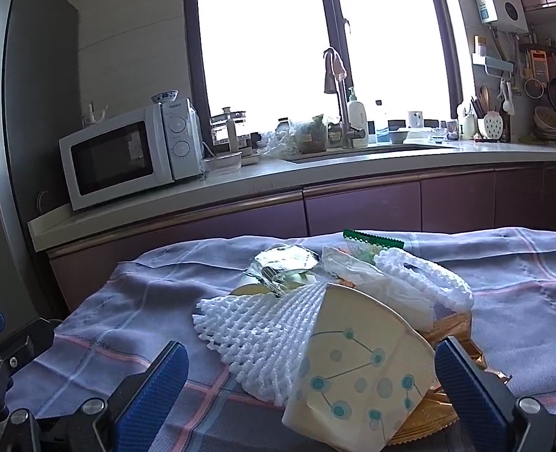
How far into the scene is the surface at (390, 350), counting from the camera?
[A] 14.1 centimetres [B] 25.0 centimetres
A
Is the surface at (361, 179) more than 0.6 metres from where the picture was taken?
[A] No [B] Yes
B
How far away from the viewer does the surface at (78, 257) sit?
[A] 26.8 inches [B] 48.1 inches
A
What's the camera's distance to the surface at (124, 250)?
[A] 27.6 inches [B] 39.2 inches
A
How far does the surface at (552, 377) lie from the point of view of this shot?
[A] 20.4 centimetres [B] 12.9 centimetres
B
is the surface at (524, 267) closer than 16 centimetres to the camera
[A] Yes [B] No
B
